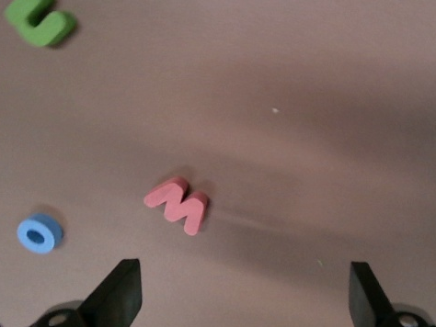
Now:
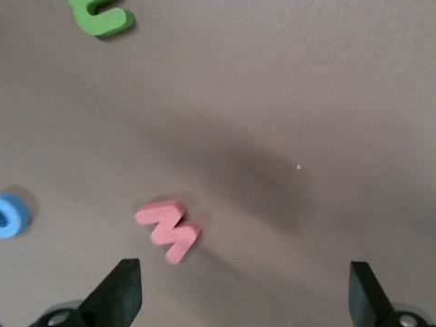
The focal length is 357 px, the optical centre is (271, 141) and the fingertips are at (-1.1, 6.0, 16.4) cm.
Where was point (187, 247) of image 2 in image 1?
[199, 216]
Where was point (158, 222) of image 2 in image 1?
[165, 201]
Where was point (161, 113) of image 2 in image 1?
[133, 100]
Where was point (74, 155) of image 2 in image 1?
[74, 163]
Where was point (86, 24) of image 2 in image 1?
[31, 38]
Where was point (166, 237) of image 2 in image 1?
[178, 212]
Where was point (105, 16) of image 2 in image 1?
[45, 24]
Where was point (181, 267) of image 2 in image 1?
[201, 235]
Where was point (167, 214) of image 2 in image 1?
[171, 192]
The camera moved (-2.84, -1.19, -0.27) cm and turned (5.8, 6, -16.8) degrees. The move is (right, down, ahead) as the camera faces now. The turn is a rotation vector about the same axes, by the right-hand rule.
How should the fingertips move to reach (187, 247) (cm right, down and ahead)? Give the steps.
Same point in image 1: (199, 216)
Lens distortion: small
Corrected for the turn = (199, 216) rotated by (-5.8, -6, 16.8) degrees = (132, 226)
Parallax in x = 132 − 187 = -55 px
Pixels from centre = 132 − 271 = -139 px
Depth = (focal length × move right − pixels from centre × move ahead) / parallax = (357 × (-2.84) − (-139) × (-0.27)) / (-55) = (-1013.88 − 37.53) / (-55) = -1051.41 / (-55) = 19.1 cm
Right of the camera = (x − centre x) × depth / focal length = (187 − 271) × 19.1 / 357 = -4.5 cm
Down from the camera = (y − centre y) × depth / focal length = (247 − 141) × 19.1 / 357 = 5.7 cm
From the fingertips = (right, down, depth) − fingertips = (-4.5, 5.7, 19.1) − (-1.1, 6.0, 16.4) = (-3.4, -0.3, 2.7) cm
If I closed now, would that point be between the fingertips? no
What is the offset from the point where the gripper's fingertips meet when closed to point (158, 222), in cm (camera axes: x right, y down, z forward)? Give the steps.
Same point in image 1: (165, 201)
Lens distortion: small
Corrected for the turn = (165, 201) rotated by (-5.8, -6, 16.8) degrees = (102, 200)
Parallax in x = 102 − 158 = -56 px
Pixels from centre = 102 − 271 = -169 px
Depth = (focal length × move right − pixels from centre × move ahead) / parallax = (357 × (-2.84) − (-169) × (-0.27)) / (-56) = (-1013.88 − 45.63) / (-56) = -1059.51 / (-56) = 18.9 cm
Right of the camera = (x − centre x) × depth / focal length = (158 − 271) × 18.9 / 357 = -6.0 cm
Down from the camera = (y − centre y) × depth / focal length = (222 − 141) × 18.9 / 357 = 4.3 cm
From the fingertips = (right, down, depth) − fingertips = (-6.0, 4.3, 18.9) − (-1.1, 6.0, 16.4) = (-4.9, -1.7, 2.5) cm
If I closed now, would that point be between the fingertips? no
